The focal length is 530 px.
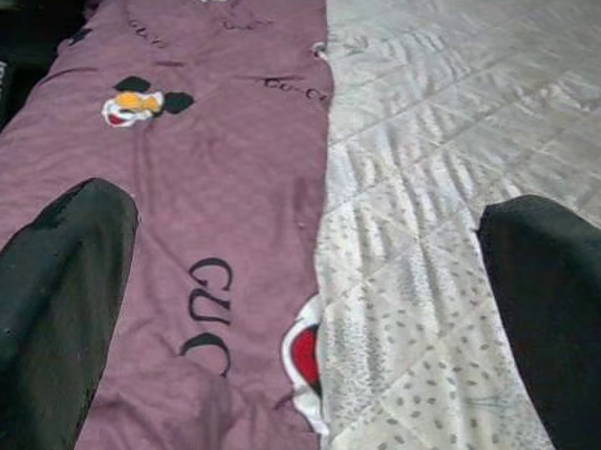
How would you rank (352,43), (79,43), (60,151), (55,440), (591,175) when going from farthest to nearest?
1. (352,43)
2. (79,43)
3. (591,175)
4. (60,151)
5. (55,440)

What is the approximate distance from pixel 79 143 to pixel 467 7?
0.95 meters

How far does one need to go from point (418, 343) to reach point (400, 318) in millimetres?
30

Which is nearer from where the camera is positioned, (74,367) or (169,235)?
(74,367)

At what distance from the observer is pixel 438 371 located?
1.662 feet

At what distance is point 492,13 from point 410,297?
2.962 feet

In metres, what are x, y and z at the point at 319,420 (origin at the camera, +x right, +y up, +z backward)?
(0.014, -0.155, -0.435)

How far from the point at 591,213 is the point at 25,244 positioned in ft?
2.44

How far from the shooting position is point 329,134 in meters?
0.77

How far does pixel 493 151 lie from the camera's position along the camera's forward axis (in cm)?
78.1

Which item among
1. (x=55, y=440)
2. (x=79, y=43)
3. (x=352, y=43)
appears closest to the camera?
(x=55, y=440)

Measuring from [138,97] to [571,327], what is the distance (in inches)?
29.97

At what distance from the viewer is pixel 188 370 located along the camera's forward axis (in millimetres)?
393

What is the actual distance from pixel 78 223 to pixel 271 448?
363 millimetres

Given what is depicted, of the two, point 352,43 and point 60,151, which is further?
point 352,43

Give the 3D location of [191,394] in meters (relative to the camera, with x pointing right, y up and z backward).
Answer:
(-0.075, -0.116, -0.369)

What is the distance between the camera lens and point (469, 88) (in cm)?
91.9

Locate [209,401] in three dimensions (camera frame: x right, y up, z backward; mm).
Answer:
(-64, -122, -376)

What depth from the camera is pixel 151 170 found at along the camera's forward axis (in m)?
0.64

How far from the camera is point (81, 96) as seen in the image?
75.0 cm

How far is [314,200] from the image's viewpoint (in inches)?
24.67

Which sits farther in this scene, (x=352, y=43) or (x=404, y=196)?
(x=352, y=43)

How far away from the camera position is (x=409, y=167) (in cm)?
73.3
